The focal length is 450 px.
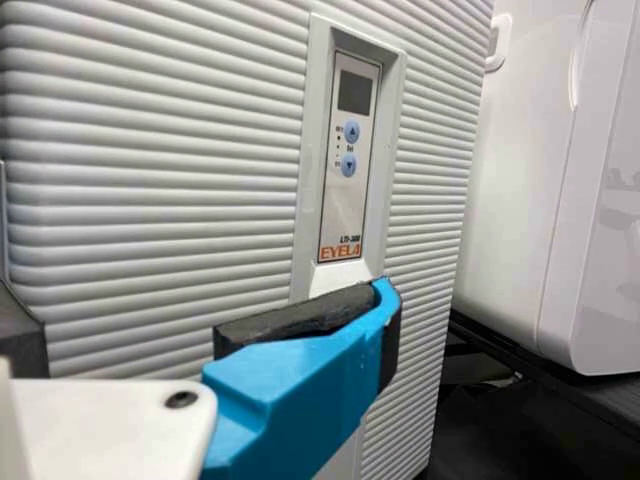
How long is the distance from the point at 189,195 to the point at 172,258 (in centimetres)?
2.5

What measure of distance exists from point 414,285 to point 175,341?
0.540 feet

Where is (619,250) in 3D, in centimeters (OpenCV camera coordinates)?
(20.4, 0.9, 30.4)

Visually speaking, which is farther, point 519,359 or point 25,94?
point 519,359

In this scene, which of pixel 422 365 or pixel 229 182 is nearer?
pixel 229 182

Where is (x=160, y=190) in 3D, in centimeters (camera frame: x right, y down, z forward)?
(-5.8, -1.7, 16.8)

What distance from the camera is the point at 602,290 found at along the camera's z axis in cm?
30.5

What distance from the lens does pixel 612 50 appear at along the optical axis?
0.937 feet

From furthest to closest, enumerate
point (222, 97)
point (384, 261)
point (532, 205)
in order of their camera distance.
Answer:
1. point (532, 205)
2. point (384, 261)
3. point (222, 97)

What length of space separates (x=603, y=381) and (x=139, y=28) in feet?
1.169

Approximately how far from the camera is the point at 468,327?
15.34 inches

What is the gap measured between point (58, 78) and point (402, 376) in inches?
10.03

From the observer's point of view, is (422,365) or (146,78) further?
(422,365)

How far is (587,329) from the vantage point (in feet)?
0.998

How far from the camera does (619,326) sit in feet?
1.035

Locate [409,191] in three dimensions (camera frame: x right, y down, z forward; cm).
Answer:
(5.6, -2.7, 27.3)

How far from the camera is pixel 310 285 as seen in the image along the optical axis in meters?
0.228

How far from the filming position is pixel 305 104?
20.5 centimetres

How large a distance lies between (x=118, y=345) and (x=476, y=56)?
27.7 cm

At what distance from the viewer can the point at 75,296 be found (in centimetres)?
15.7

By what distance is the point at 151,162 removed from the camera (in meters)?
0.164

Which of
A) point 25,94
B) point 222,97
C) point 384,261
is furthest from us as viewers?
point 384,261

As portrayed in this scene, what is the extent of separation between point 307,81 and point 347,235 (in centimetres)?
8.2
